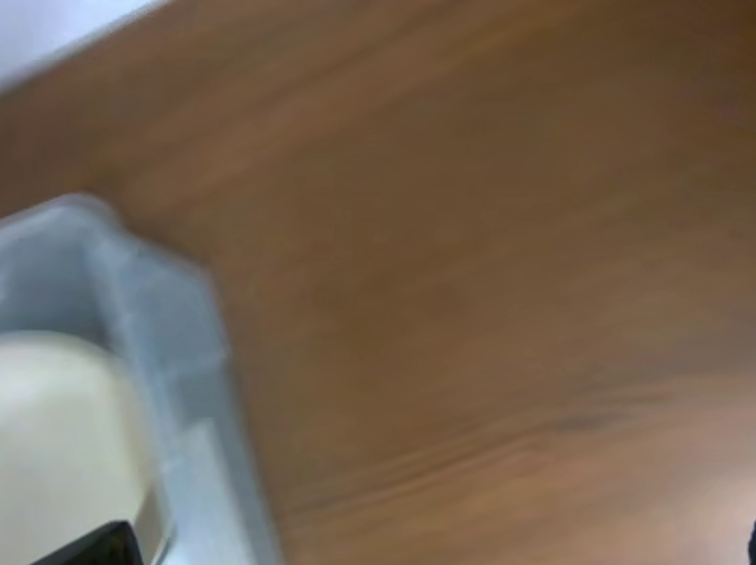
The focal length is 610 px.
Query: With respect to the gripper, is the container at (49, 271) located on the left or on the right?
Result: left
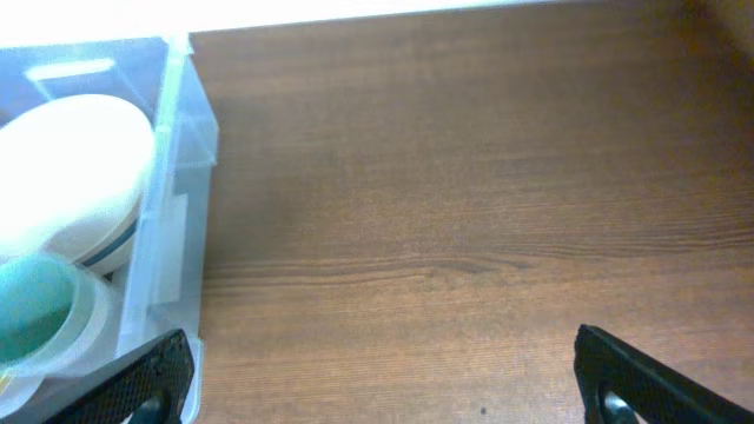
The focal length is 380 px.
Query: With respect to the gripper, is the container at (137, 70) located on the left or on the right?
Result: left
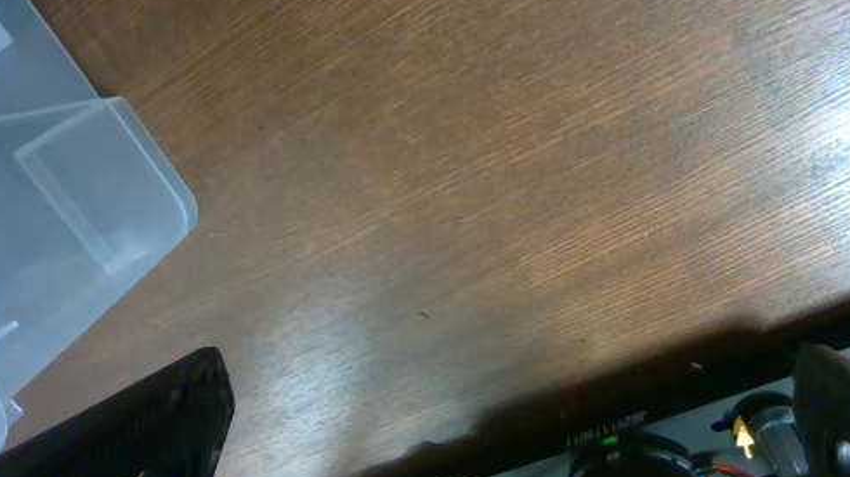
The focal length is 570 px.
Query: With respect to the gripper, is the container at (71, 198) located on the left or on the right?
Result: left
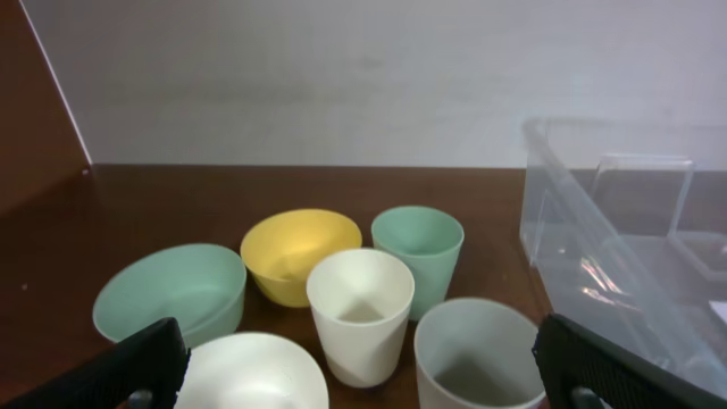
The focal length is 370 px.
Query: With respect to the gripper, is the green bowl at (183, 284) located on the left or on the right?
Result: left
